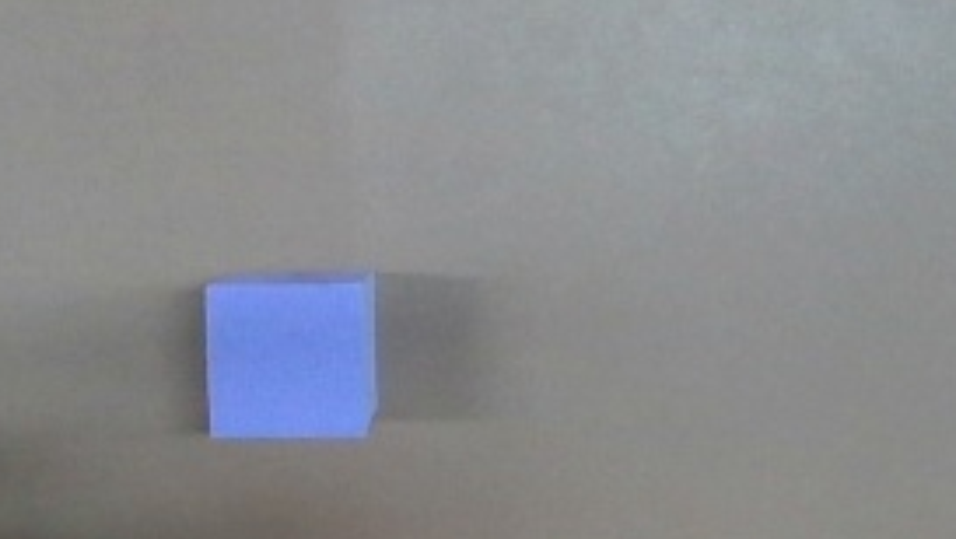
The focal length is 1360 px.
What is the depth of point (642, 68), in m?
0.556
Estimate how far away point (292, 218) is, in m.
0.570
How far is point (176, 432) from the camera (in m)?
0.587
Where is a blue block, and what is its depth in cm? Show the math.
Pixel: (285, 341)
Opposite edges: (208, 355), (376, 355)
Size in the image = 376 - 208 = 168 px
Physical size ≈ 6.5 cm
Depth = focal length · physical size / size in the image = 1360 · 6.5 / 168 = 52.6 cm
